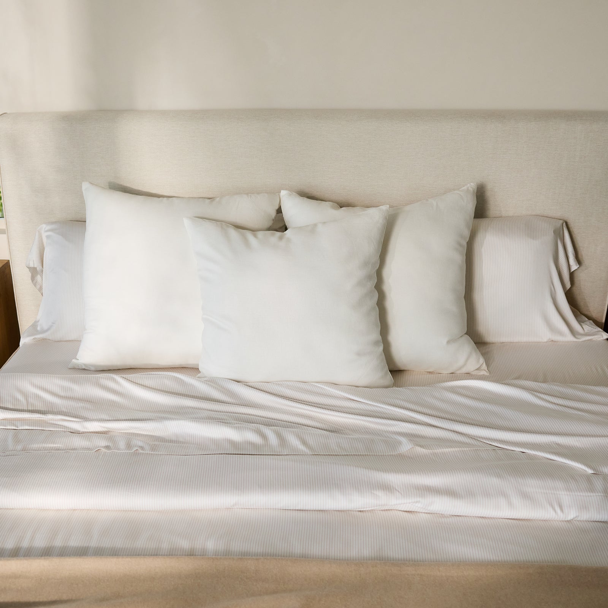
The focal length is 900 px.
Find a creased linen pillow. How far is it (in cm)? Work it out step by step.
Location: (149, 275)
Endpoints: (100, 368), (191, 198)
Size in pixels = sqrt((191 - 100)^2 + (368 - 198)^2) = 193 px
Physical size ≈ 56.0 cm
Distance = focal length * physical size / size in pixels = 900 * 56.0 / 193 = 261.1 cm
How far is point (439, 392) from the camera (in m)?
2.452
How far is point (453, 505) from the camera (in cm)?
212.1
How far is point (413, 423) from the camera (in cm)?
233.7
